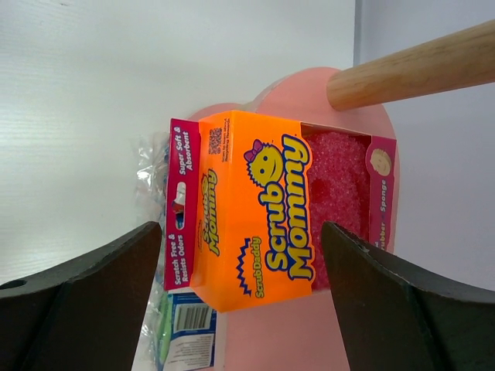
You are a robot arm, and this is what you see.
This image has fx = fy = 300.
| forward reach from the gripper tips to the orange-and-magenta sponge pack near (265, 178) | 2.6 cm |
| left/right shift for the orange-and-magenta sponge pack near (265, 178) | right: 1.3 cm |
